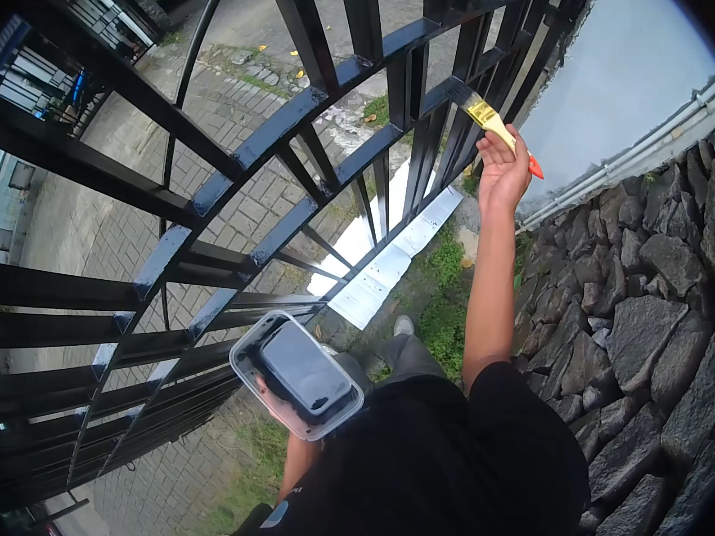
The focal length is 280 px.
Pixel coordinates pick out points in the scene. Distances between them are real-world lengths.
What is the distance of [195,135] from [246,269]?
0.31 meters

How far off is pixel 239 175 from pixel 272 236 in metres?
0.21

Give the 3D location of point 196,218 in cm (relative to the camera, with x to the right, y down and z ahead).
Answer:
(-16.9, -5.4, 25.4)

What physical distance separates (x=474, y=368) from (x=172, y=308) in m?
1.91

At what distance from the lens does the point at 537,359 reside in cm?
67.3

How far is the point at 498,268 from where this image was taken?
0.36m

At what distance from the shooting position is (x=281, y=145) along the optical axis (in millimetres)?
270

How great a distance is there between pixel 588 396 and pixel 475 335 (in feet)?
1.22

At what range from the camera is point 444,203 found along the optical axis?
140.9cm

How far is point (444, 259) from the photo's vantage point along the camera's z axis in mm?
1404

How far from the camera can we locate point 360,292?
1.40 metres

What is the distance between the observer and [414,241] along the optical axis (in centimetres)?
141.5

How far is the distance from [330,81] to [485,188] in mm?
268

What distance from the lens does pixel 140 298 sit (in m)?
0.26

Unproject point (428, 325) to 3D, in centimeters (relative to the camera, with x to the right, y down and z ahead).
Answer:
(36.8, 29.9, 138.9)

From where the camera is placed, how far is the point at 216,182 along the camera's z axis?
259 mm

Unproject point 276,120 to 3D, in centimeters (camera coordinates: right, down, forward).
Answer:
(-8.8, -16.3, 26.4)
